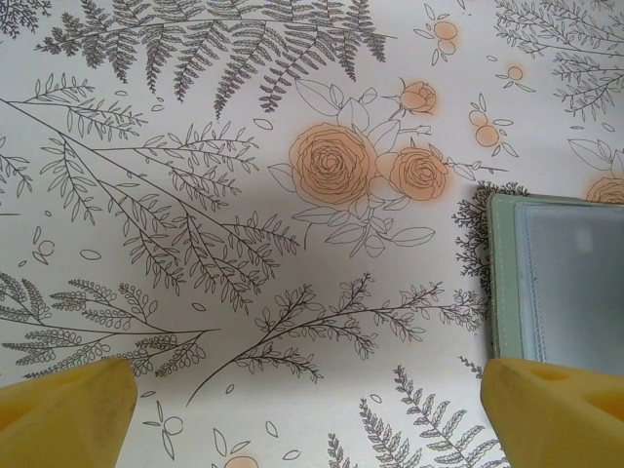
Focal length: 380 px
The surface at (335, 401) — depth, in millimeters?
Along the camera's viewing axis, the surface at (335, 401) is 151 mm out.
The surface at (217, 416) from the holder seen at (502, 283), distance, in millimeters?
The vector from the surface at (217, 416) to the holder seen at (502, 283) has a length of 128 mm.
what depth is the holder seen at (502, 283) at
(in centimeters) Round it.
From the viewpoint of this photo, the holder seen at (502, 283) is 16 cm away.
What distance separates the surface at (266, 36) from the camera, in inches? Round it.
In this image, the depth of the surface at (266, 36) is roughly 7 in.
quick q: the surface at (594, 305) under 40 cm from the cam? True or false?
true
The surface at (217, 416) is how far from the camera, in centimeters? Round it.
Along the camera's viewing axis, the surface at (217, 416) is 14 cm out.
